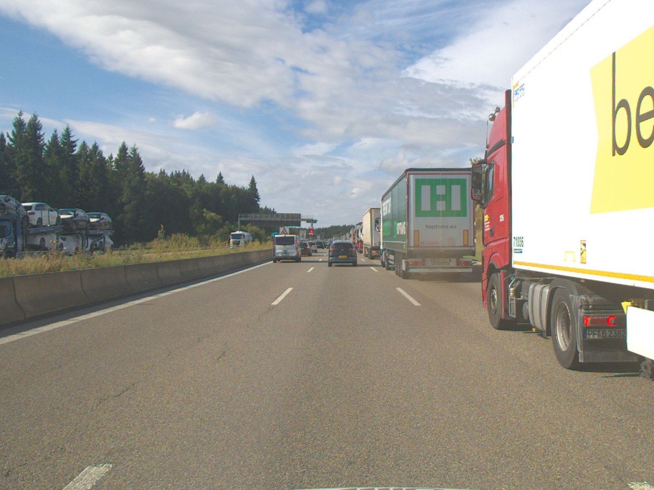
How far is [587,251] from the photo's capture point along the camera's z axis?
7248mm

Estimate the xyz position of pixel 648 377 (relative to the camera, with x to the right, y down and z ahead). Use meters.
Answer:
(3.26, 1.29, 6.64)

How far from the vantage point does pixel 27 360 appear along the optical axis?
349 inches

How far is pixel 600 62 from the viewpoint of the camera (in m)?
6.89

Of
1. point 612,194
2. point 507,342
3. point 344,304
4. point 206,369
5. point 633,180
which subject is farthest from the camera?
point 344,304

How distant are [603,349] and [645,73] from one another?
3.01 metres

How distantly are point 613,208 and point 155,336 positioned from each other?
742cm

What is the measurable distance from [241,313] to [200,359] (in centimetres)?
564

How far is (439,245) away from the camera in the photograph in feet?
79.4

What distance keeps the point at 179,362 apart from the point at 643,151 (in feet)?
19.4

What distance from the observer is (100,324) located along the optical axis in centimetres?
1261

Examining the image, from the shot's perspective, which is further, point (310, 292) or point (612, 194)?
point (310, 292)

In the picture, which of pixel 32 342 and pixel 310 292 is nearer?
pixel 32 342

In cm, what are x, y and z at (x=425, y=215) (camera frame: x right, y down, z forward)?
(363, -102, 2426)

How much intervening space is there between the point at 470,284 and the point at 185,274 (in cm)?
1194

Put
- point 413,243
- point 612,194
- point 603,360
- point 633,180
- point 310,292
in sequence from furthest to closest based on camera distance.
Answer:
1. point 413,243
2. point 310,292
3. point 603,360
4. point 612,194
5. point 633,180

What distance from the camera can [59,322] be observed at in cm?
1308

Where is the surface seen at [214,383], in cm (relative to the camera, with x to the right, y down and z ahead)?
(-123, 144, 735)

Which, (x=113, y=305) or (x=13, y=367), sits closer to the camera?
(x=13, y=367)

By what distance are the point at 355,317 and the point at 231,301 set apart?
189 inches

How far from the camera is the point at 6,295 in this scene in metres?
13.5

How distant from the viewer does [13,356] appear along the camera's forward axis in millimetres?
9182

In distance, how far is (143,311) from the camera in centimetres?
1500
